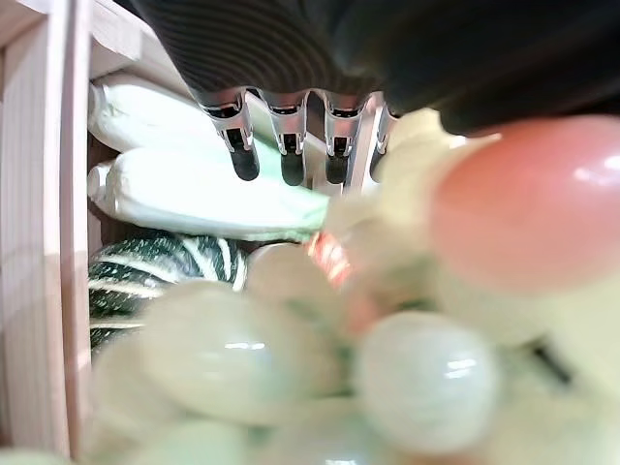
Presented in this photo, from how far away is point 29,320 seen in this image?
219mm

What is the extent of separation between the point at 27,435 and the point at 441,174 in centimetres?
32.7

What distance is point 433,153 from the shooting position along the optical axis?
8.3cm

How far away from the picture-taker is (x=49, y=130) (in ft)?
0.64

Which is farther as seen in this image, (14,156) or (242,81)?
(14,156)

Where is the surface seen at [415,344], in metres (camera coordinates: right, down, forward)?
(0.021, 0.020, 0.066)

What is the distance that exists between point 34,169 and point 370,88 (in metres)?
0.25

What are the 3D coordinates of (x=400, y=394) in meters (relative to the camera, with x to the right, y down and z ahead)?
(0.016, 0.028, 0.060)

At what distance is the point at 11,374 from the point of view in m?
0.23

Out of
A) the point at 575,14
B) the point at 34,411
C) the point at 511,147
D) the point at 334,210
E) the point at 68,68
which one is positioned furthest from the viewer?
the point at 34,411

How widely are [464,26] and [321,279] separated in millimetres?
50

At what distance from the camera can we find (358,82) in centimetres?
7.4

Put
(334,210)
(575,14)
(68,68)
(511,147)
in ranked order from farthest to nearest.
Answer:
(68,68), (334,210), (511,147), (575,14)

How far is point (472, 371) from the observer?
0.06 meters

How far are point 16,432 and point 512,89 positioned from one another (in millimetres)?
354

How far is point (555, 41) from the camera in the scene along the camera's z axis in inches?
1.57

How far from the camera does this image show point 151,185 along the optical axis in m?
0.26

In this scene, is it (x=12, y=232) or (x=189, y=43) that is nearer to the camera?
(x=189, y=43)

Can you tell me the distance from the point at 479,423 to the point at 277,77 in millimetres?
89

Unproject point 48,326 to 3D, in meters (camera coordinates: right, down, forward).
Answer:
(-0.186, 0.052, 0.209)

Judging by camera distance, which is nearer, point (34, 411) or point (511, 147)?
point (511, 147)

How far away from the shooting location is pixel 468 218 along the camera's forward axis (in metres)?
0.06

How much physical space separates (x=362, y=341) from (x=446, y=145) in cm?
5.3
